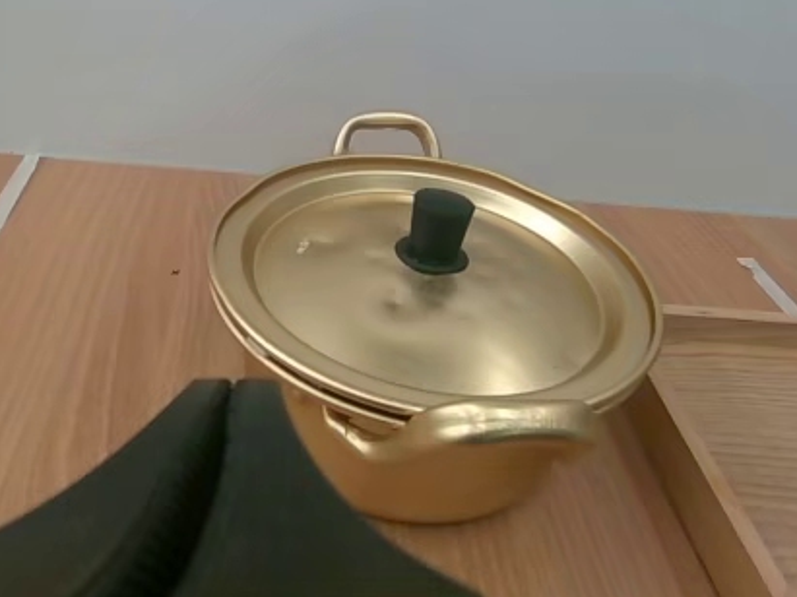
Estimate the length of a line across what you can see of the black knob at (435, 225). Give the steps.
Actual span ≈ 3.3 cm
Endpoints: (430, 274), (440, 188)
Span in the image = sqrt((440 - 430)^2 + (274 - 188)^2) = 87 px
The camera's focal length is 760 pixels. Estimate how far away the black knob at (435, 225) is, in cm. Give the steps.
Distance = focal length * actual span / span in the image = 760 * 3.3 / 87 = 28.8 cm
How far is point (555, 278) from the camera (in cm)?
29.3
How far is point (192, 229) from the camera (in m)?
0.43
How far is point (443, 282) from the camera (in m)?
0.27
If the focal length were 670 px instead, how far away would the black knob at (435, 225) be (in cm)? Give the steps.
Distance = focal length * actual span / span in the image = 670 * 3.3 / 87 = 25.4 cm
